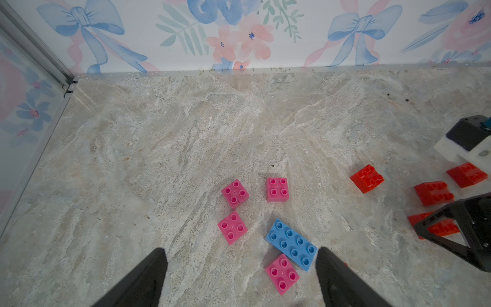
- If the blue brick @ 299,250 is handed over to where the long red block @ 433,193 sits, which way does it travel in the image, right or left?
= right
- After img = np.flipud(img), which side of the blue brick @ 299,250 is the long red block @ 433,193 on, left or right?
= right
